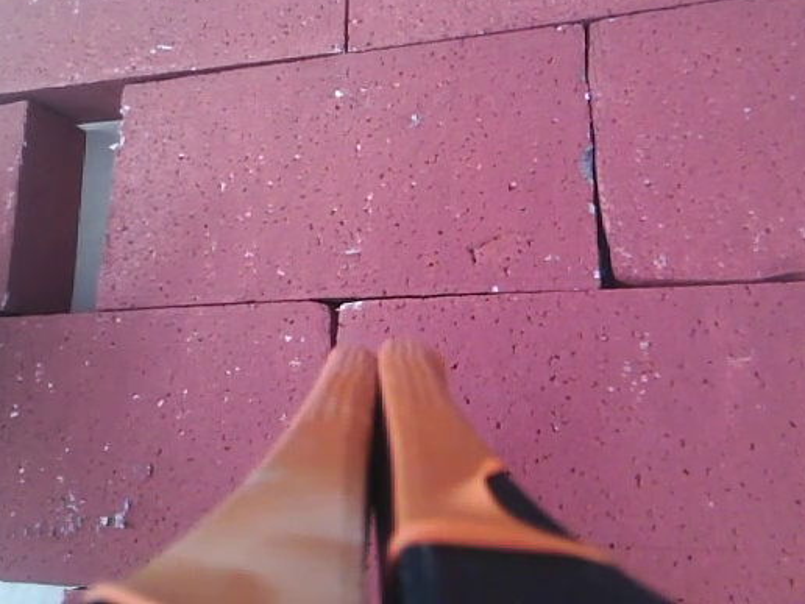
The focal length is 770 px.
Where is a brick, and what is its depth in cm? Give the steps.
Location: (693, 425)
Endpoints: (612, 290), (615, 552)
Span in pixels = √((615 − 612)² + (552 − 290)²) = 262 px
Physical span ≈ 9.4 cm
Distance from the camera = focal length × physical span / span in pixels = 770 × 9.4 / 262 = 27.6 cm
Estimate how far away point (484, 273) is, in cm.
32.1
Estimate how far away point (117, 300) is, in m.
0.374
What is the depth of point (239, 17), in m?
0.398
